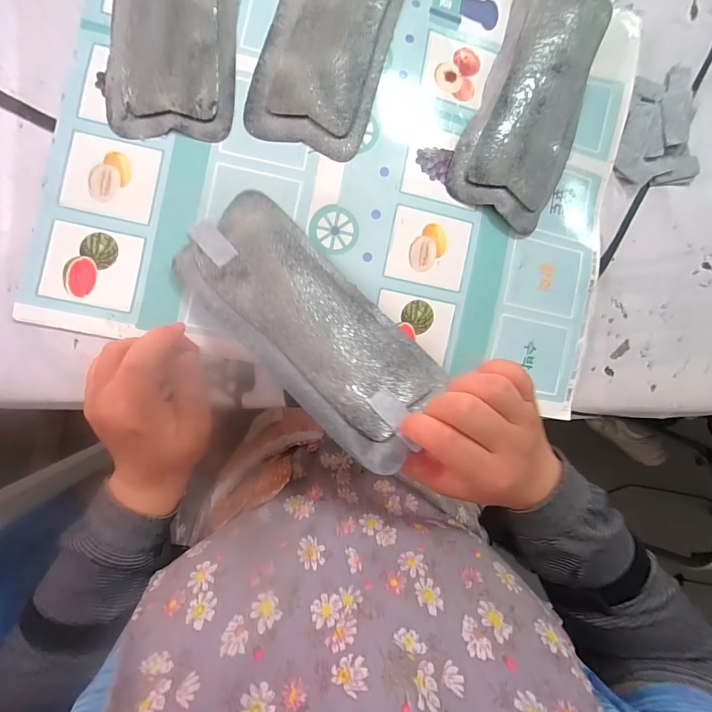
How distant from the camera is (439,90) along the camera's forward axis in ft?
1.036

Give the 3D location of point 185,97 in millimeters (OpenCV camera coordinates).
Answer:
(-134, -203, 279)

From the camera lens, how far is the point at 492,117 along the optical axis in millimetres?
314

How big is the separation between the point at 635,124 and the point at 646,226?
97mm

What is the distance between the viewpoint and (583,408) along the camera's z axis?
1.196 feet

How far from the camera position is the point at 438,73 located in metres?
0.317

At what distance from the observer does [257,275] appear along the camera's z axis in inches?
10.93

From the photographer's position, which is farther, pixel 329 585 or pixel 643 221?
pixel 643 221

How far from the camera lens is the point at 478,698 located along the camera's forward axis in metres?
0.199

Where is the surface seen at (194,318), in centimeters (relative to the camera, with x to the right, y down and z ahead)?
(-13.0, -3.1, 29.3)

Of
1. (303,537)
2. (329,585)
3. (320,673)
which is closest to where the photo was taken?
(320,673)

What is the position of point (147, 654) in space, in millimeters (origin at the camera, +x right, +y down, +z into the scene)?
(-117, 166, 211)

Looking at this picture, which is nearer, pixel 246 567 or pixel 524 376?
pixel 524 376

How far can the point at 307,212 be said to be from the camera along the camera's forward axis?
30.1 centimetres

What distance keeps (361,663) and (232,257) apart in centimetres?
26.6

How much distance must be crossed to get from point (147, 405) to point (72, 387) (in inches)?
3.75

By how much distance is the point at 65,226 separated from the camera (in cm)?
27.6

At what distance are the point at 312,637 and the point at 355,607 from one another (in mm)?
28

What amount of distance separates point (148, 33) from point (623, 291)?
0.463 m

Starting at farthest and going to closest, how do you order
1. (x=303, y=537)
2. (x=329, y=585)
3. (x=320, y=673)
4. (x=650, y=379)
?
(x=650, y=379) → (x=303, y=537) → (x=329, y=585) → (x=320, y=673)

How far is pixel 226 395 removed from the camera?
29.9 centimetres

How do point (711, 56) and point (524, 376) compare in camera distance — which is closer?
point (524, 376)

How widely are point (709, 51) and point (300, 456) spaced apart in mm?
586
